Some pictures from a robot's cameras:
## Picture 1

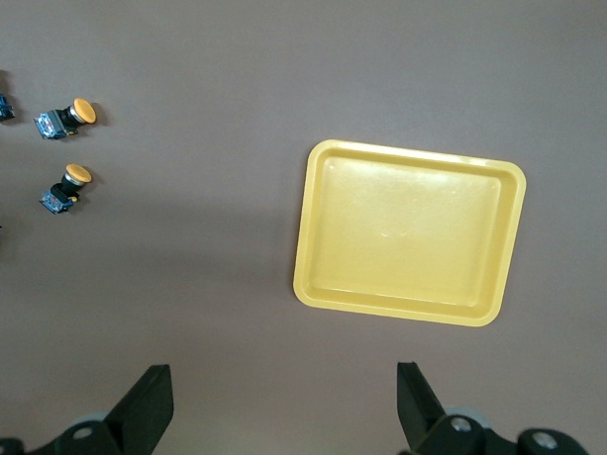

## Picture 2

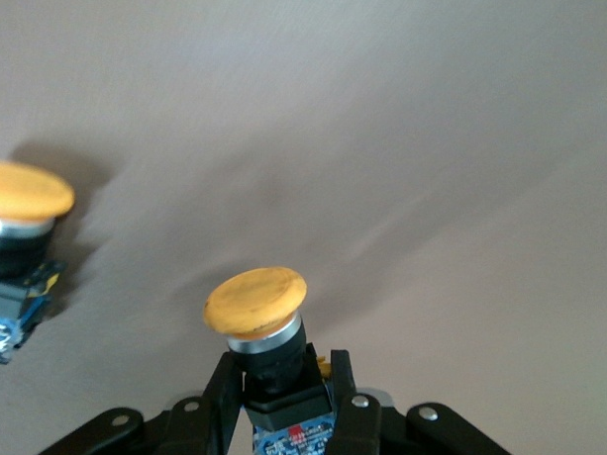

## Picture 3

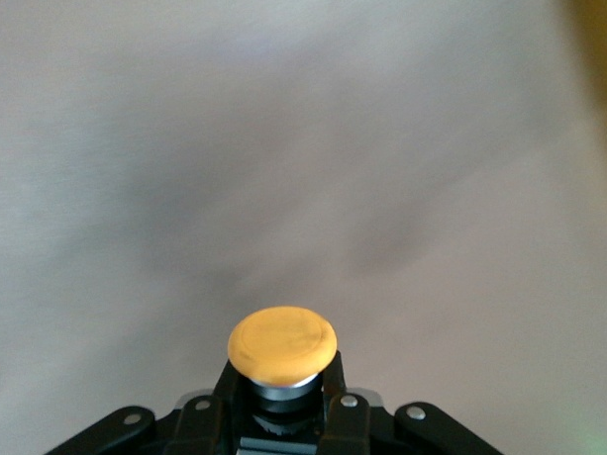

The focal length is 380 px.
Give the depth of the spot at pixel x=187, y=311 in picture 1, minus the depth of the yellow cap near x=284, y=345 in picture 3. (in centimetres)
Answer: 52.3 centimetres
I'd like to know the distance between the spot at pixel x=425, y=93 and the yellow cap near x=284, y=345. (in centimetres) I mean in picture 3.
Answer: 15.7 centimetres
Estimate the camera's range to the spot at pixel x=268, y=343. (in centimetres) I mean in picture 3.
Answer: 12.8 centimetres
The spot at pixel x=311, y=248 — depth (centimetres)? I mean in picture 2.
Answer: 20.8 centimetres
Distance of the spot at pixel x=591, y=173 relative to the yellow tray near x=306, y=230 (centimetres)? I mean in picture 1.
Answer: 45.6 centimetres
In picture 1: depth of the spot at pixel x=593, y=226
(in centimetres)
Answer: 60.0 centimetres
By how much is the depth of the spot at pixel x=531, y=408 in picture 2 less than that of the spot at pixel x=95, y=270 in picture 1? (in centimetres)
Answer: 36.3 centimetres
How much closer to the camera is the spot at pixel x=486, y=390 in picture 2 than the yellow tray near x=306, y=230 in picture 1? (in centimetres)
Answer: 32.7 centimetres
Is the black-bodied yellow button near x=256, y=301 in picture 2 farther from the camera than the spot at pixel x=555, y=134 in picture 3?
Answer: no
